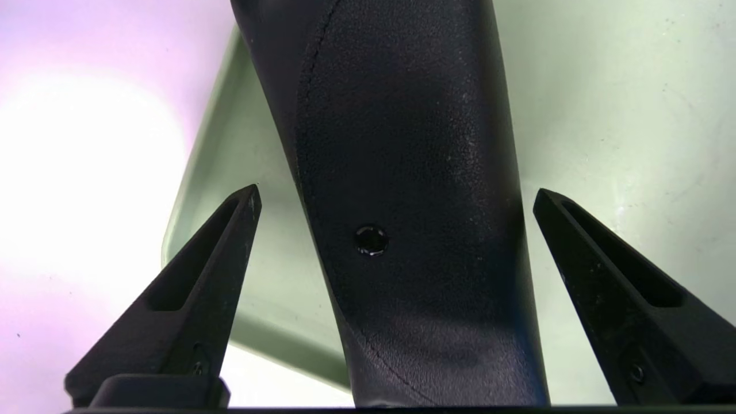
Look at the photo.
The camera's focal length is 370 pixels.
Operator: Could you estimate how far the surface at (x=589, y=347) is from the camera? Use a full sentence.
Robot: The surface at (x=589, y=347) appears at a camera distance of 16.2 cm.
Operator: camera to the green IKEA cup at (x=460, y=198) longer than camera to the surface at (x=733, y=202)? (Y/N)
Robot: I can't see the green IKEA cup here.
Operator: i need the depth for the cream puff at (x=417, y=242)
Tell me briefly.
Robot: This photo doesn't show any cream puff.
Operator: Checking: how far is the case at (x=402, y=144) from the surface at (x=604, y=254)? Use a full sentence.
Robot: From the case at (x=402, y=144) to the surface at (x=604, y=254) it is 5.6 cm.
